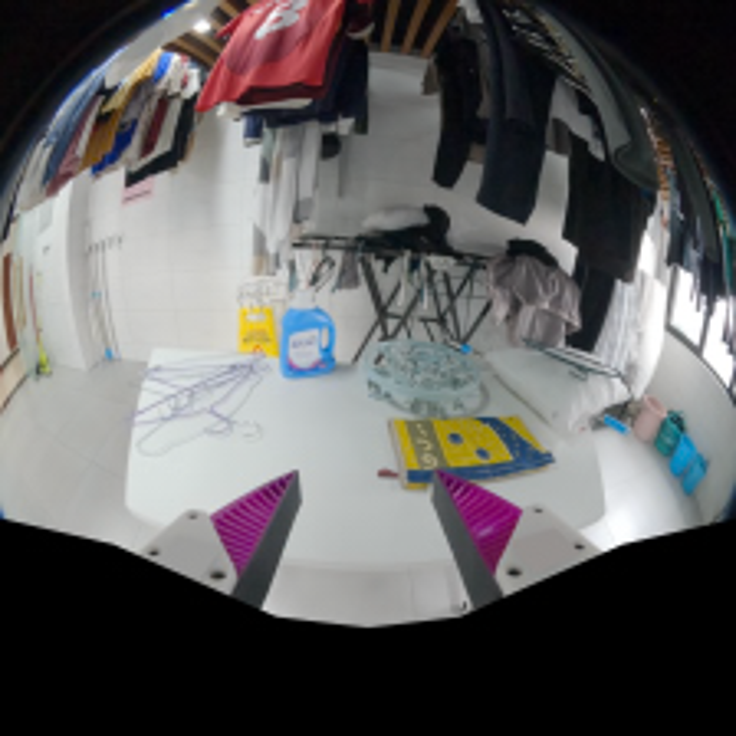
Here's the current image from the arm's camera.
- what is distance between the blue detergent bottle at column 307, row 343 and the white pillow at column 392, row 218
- 38.0 inches
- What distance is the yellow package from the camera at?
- 64.9 inches
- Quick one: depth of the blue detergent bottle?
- 28.5 inches
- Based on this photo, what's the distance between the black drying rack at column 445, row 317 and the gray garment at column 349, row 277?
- 27.1 inches
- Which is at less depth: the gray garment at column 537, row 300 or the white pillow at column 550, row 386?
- the white pillow
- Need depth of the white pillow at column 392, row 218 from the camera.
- 52.4 inches
